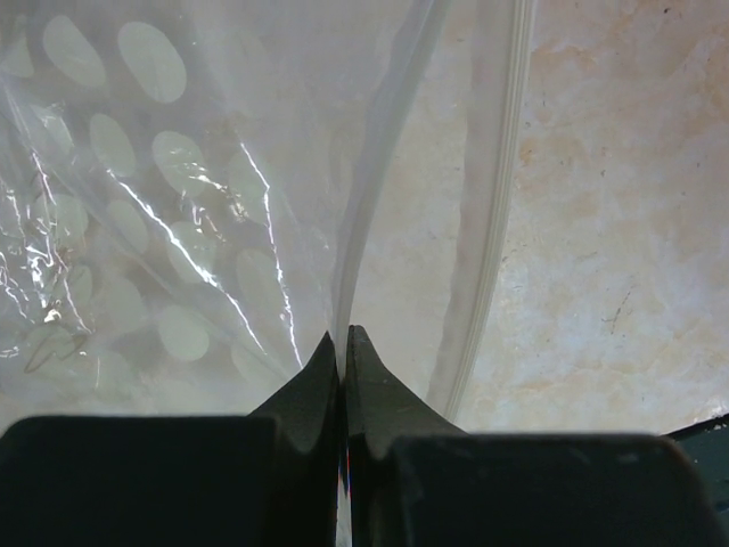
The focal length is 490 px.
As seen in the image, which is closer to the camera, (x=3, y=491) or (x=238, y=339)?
(x=3, y=491)

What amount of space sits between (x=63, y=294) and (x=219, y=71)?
5.94 inches

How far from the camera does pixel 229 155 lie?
0.265 m

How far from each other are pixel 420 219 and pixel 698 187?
0.570ft

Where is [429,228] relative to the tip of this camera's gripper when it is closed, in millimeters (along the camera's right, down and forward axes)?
(43, -45, 138)

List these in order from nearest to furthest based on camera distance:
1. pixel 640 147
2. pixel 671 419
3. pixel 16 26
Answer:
pixel 16 26
pixel 640 147
pixel 671 419

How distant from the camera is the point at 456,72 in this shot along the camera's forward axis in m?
0.273

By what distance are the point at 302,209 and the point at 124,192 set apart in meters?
0.097

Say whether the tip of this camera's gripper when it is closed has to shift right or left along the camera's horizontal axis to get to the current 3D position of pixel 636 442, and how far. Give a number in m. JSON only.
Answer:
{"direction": "right", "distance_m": 0.025}

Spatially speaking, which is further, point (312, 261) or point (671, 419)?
point (671, 419)

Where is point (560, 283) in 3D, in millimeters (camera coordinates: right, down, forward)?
(120, 6, 305)

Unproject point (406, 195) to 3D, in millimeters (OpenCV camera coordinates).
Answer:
(23, -44, 282)

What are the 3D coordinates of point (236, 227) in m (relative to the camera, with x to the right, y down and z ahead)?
(-0.072, -0.026, 0.273)

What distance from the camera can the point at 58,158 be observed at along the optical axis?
254mm

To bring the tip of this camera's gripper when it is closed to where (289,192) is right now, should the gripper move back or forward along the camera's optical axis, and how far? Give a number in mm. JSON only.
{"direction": "forward", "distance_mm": 124}

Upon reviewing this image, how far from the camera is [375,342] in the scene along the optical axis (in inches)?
11.66

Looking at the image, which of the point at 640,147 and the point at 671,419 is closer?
the point at 640,147

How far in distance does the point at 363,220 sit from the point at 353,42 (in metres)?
0.096

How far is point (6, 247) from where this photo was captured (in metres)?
0.257

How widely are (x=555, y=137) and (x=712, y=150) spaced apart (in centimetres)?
10.1

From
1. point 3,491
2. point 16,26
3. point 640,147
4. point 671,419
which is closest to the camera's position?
point 3,491

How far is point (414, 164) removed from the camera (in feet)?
0.917

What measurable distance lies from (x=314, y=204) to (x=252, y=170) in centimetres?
3.9

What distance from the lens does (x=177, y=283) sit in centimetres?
27.6

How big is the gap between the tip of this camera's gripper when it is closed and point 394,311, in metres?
0.147

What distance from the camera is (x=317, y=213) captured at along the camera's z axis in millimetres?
278

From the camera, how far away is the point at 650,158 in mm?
297
